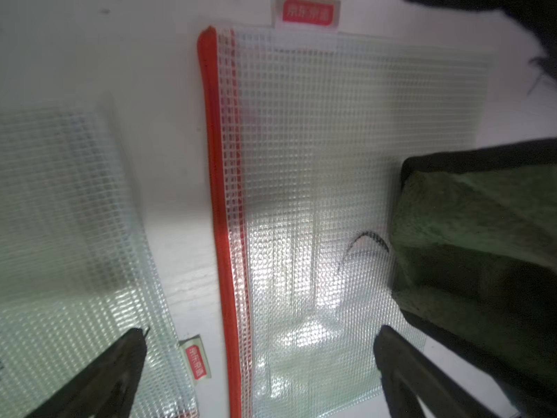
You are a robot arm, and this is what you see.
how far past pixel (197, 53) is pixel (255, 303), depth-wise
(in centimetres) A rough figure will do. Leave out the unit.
5
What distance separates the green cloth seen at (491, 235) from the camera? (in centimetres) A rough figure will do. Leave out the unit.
10
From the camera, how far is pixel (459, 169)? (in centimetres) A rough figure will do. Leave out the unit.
11
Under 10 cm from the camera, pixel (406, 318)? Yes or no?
no
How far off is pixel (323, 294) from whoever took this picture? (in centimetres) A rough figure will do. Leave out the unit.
16
